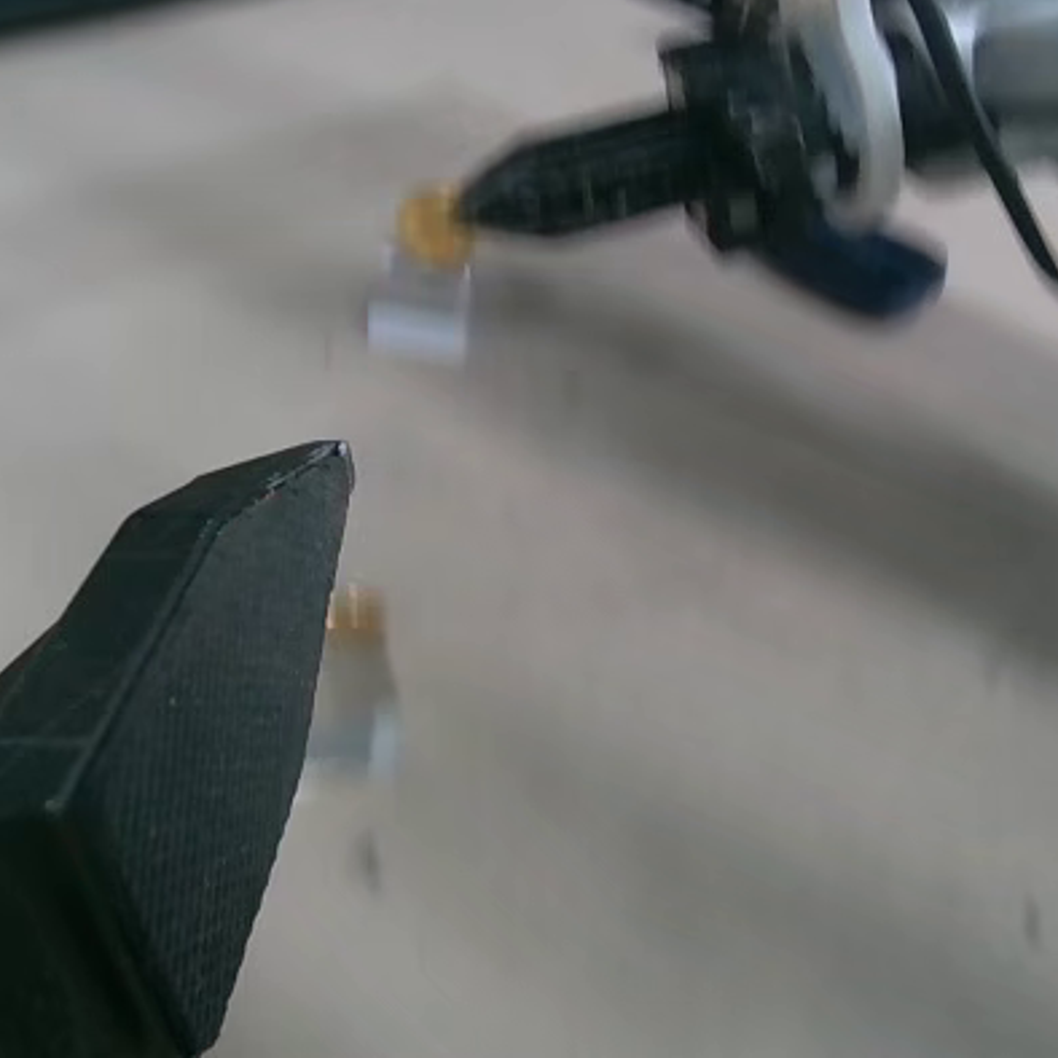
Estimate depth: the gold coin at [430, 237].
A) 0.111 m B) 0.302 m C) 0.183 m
B) 0.302 m
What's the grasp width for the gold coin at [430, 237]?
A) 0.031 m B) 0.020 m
B) 0.020 m
